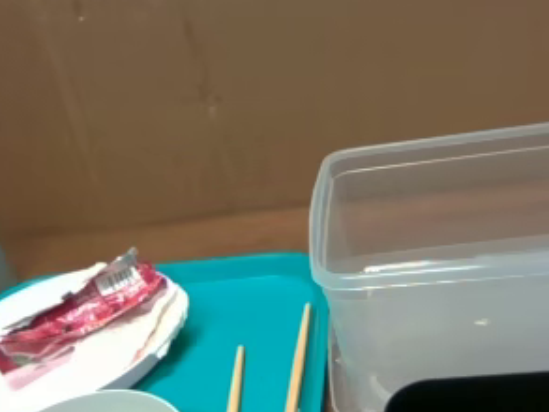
I'd like the distance from the camera to the brown cardboard wall at (252,27). No need to be exact. Answer: roughly 56 centimetres
Measure the brown cardboard wall at (252,27) to point (190,169), straight line. No need to be exact. Answer: roughly 16 centimetres
Which of these two is further from the camera: point (280,369), point (542,324)? Answer: point (280,369)
Relative to the camera, is point (491,392) farther off than point (15,250)? Answer yes or no. Answer: no
For this image, determine the depth of point (163,240). No need to be exact. Answer: roughly 62 centimetres
Depth to point (162,212), please. No need to be exact. Answer: roughly 65 centimetres
